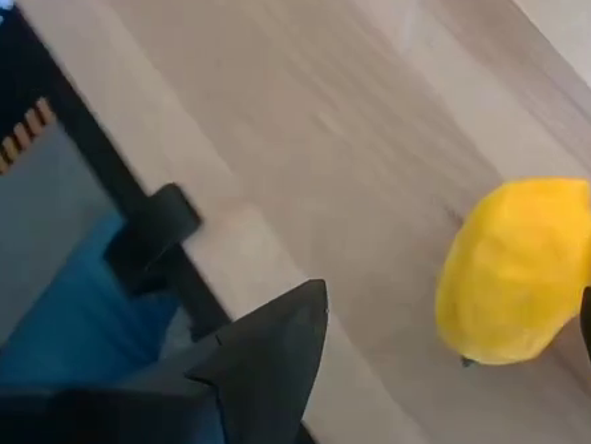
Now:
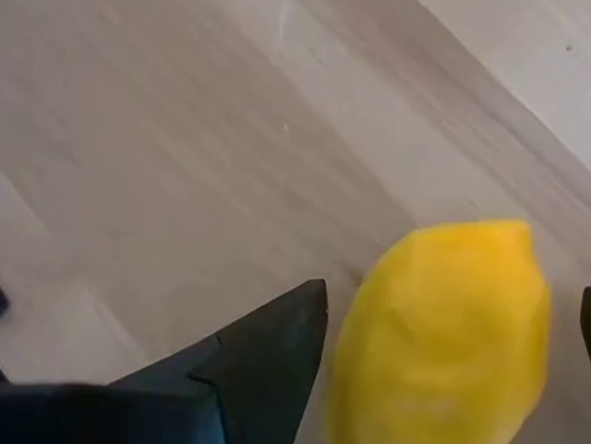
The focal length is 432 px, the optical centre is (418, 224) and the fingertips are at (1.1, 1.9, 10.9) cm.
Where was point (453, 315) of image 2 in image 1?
[532, 239]
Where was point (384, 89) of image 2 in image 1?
[483, 74]
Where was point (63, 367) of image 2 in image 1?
[241, 274]
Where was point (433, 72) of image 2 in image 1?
[522, 61]
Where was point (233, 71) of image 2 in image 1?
[368, 58]
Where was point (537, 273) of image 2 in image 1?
out of view
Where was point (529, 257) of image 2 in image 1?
[587, 204]
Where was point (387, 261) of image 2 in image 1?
[486, 199]
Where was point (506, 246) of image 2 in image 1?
[571, 195]
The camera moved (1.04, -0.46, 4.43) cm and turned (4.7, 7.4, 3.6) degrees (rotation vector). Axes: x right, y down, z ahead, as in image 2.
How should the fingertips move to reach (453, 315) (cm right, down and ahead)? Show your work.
In image 1: (532, 239)
Lens distortion: small
With the camera's turn undone = (532, 239) rotated by (-4.7, -7.4, -3.6) degrees = (476, 269)
Disparity in y = 269 - 315 = -46 px
Pixels from centre = 269 - 224 = 45 px
Depth = (focal length * move down - pixels from centre * move ahead) / disparity = (432 * (-0.46) - 45 * 4.43) / (-46) = (-198.72 - 199.35) / (-46) = -398.07 / (-46) = 8.7 cm
Right of the camera = (x - centre x) * depth / focal length = (453 - 418) * 8.7 / 432 = 0.7 cm
Down from the camera = (y - centre y) * depth / focal length = (315 - 224) * 8.7 / 432 = 1.8 cm
From the fingertips = (right, down, depth) - fingertips = (0.7, 1.8, 8.7) - (1.1, 1.9, 10.9) = (-0.4, -0.1, -2.2) cm
Between the fingers? yes
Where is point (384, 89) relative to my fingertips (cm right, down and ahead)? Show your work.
In image 1: (483, 74)
Lens distortion: small
With the camera's turn undone = (483, 74) rotated by (-4.7, -7.4, -3.6) degrees = (418, 112)
Disparity in x = 418 - 384 = 34 px
Pixels from centre = 418 - 418 = 0 px
Depth = (focal length * move right - pixels from centre * move ahead) / disparity = (432 * 1.04 - 0 * 4.43) / 34 = (449.28 - 0) / 34 = 449.28 / 34 = 13.2 cm
Right of the camera = (x - centre x) * depth / focal length = (384 - 418) * 13.2 / 432 = -1.0 cm
Down from the camera = (y - centre y) * depth / focal length = (89 - 224) * 13.2 / 432 = -4.1 cm
From the fingertips = (right, down, depth) - fingertips = (-1.0, -4.1, 13.2) - (1.1, 1.9, 10.9) = (-2.1, -6.0, 2.3) cm
Between the fingers? no
